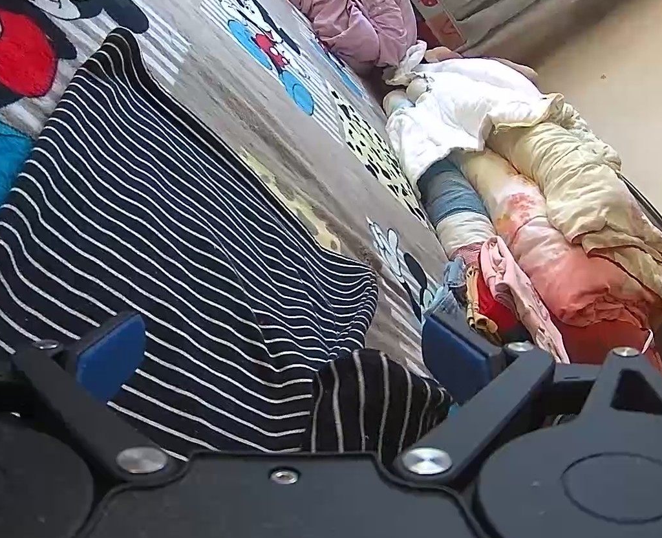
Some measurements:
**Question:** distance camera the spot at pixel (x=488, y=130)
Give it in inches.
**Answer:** ~39.9 in

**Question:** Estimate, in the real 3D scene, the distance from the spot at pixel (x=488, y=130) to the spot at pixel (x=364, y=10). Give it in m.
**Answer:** ~0.616 m

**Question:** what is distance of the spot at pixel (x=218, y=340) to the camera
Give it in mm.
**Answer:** ~243 mm

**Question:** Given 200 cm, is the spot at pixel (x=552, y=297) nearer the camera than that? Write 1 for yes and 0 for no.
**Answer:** 1

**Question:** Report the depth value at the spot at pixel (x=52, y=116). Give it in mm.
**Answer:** ~205 mm

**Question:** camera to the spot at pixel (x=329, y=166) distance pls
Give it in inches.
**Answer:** ~23.8 in

